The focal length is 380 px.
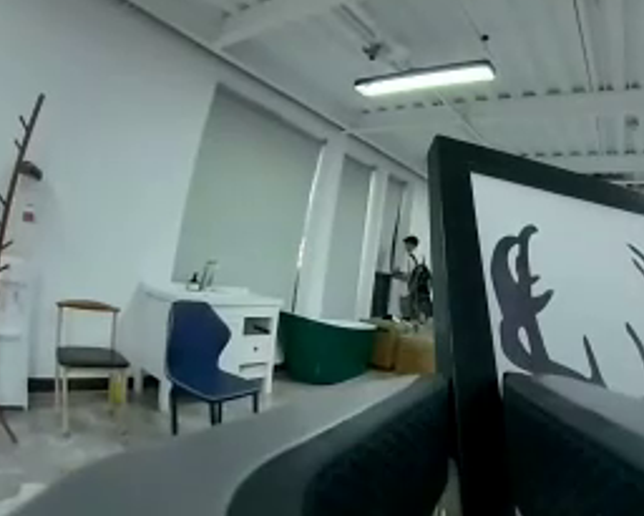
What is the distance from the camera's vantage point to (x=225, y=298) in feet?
10.043

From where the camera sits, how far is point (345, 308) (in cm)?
477.9

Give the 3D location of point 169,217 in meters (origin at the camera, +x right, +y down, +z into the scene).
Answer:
(-1.206, -0.287, 3.126)

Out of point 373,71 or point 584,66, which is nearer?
point 584,66

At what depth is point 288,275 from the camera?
4.152m

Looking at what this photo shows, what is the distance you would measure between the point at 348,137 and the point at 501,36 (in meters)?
2.458

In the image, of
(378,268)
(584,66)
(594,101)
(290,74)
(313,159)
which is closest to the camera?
(584,66)

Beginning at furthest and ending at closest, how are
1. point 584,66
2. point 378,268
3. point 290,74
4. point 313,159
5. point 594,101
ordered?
point 378,268 > point 313,159 > point 290,74 > point 594,101 > point 584,66

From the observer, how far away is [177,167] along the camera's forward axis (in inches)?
122.17

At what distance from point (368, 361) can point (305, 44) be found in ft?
10.454

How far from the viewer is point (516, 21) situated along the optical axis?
1.937 metres

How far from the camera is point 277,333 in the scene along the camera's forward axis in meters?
3.694

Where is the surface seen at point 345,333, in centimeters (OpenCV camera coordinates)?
(20.7, 70.7, 366.8)

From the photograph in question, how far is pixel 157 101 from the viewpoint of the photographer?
9.453ft

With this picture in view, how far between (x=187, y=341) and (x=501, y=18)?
9.090 ft

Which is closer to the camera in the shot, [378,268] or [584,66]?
[584,66]

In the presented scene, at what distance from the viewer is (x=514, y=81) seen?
267.6 centimetres

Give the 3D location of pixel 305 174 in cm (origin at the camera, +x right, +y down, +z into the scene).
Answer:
(-19.8, -88.9, 419.2)

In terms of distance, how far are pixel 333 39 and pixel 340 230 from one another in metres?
2.318

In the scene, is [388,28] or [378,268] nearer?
[388,28]

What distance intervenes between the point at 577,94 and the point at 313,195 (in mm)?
2947

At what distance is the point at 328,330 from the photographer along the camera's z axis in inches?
138.45

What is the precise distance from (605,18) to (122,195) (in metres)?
3.540
